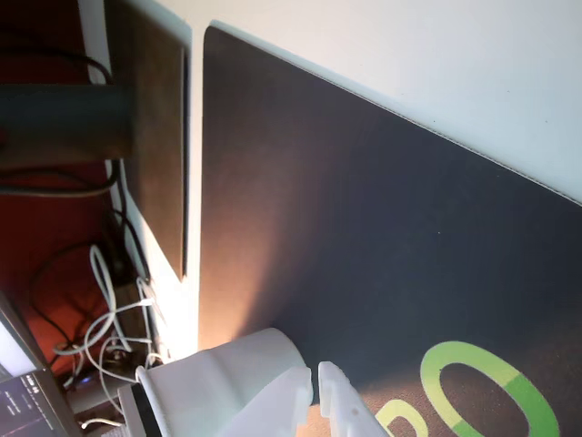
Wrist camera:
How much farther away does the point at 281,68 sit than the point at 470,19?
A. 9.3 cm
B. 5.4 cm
B
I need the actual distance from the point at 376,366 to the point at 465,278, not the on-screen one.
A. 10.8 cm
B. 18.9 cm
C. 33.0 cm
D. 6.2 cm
D
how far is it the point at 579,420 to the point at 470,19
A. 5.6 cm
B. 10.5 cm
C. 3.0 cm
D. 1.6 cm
B
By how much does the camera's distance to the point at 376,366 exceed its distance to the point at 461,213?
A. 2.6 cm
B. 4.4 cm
B
